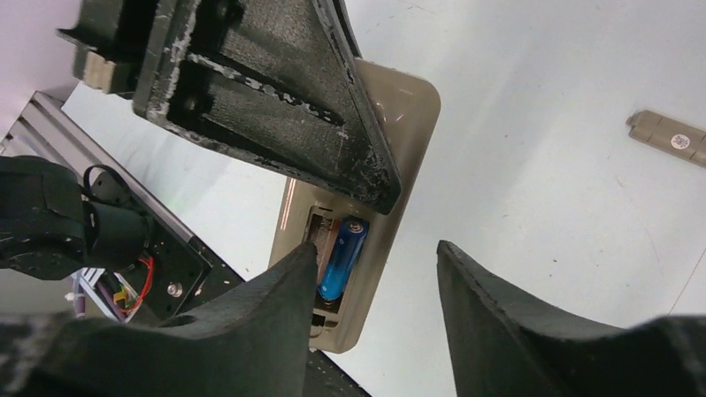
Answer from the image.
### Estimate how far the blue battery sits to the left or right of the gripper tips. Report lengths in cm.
0.9 cm to the left

